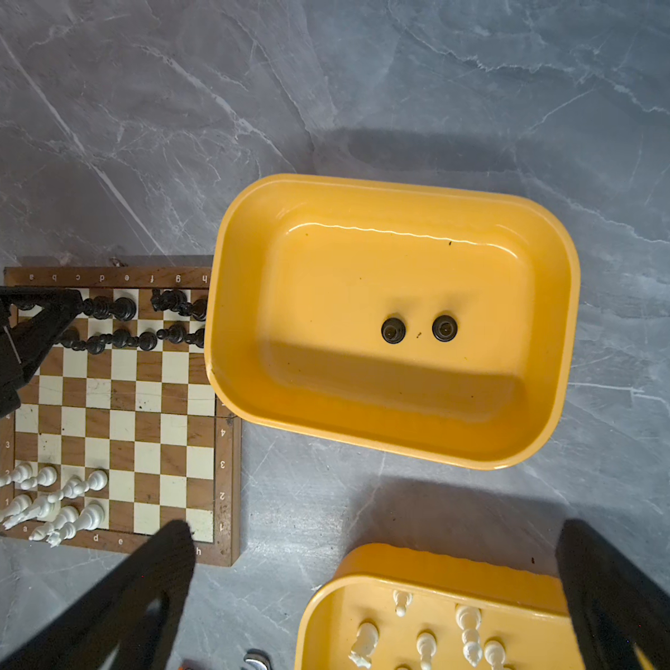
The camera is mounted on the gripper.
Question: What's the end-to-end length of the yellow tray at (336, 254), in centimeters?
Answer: 24

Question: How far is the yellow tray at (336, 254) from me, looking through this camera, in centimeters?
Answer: 32

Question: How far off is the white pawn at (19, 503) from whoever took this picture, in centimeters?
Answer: 34

